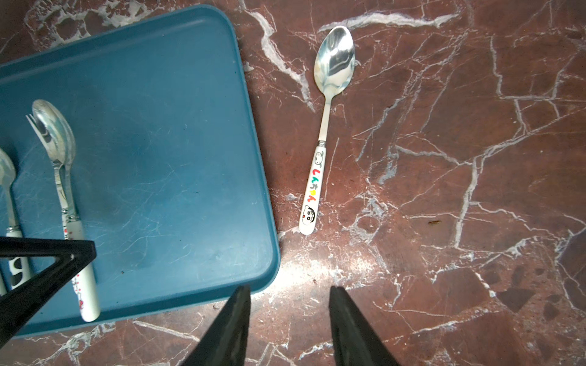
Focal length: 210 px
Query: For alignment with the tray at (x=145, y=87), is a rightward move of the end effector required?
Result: No
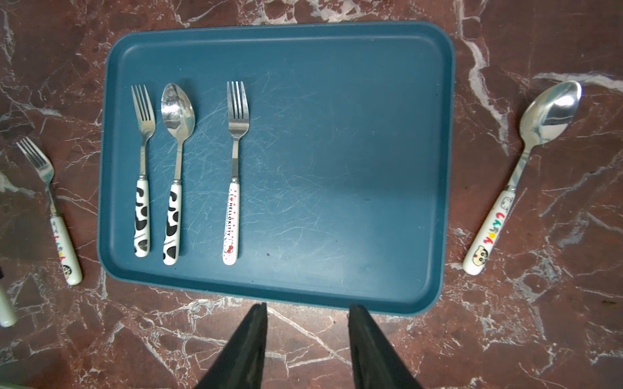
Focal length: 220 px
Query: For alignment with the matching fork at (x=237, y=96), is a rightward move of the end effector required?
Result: No
